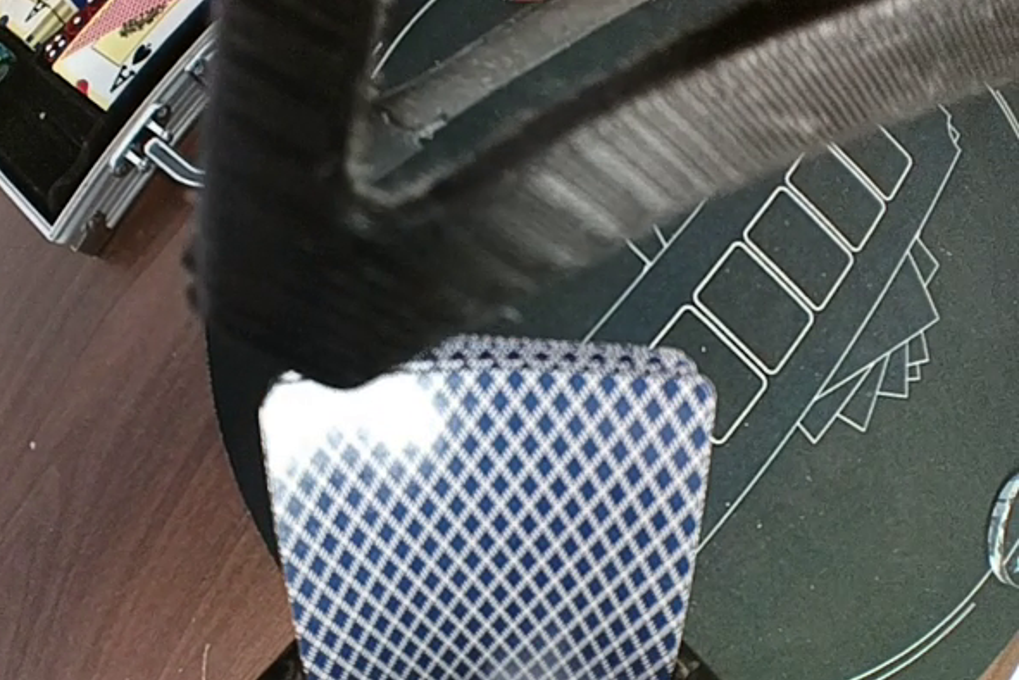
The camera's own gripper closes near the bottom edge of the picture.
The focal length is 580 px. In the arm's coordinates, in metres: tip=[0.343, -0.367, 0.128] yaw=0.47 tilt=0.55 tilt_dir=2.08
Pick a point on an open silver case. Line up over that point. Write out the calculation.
Open silver case: pixel (106, 197)
Where the gripper would land: (488, 669)
Offset right in the image ≈ -0.164 m
Offset up in the image ≈ 0.137 m
Image right, in the arm's axes = (cos(yaw), sin(yaw)) = (cos(0.47), sin(0.47)) = (0.892, 0.453)
Image up, in the arm's axes = (-sin(yaw), cos(yaw)) = (-0.453, 0.892)
Move = offset right × image right + offset up × image up = -0.164 × (0.892, 0.453) + 0.137 × (-0.453, 0.892) = (-0.208, 0.048) m
Goal = tip + move = (0.343, -0.367) + (-0.208, 0.048) = (0.135, -0.319) m
Length of the move = √((-0.208)² + 0.048²) = 0.213 m
Lined up to begin with (within 0.02 m)? 0.213 ≥ 0.02, so no
